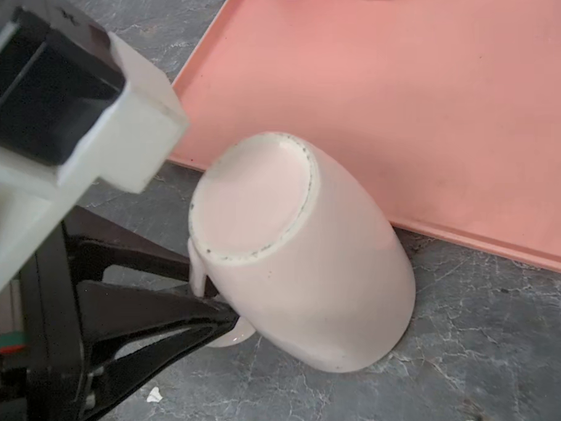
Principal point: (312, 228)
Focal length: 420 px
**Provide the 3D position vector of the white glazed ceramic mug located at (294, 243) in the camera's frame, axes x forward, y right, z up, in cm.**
(14.1, -1.3, -0.7)

